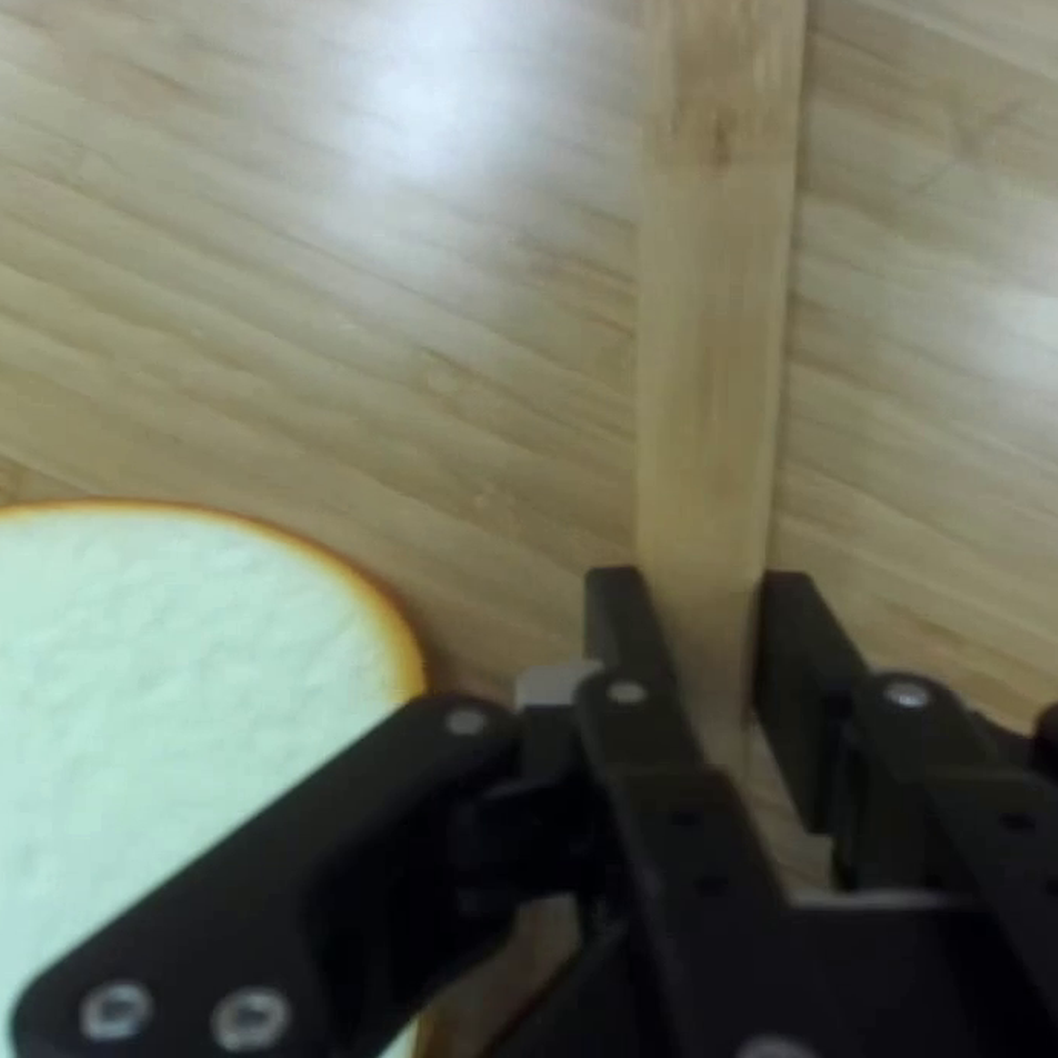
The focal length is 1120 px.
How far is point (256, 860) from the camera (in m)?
0.097
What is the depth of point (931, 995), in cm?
8.6
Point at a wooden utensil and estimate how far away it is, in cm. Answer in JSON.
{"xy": [718, 292], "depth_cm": 15.7}
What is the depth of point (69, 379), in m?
0.194
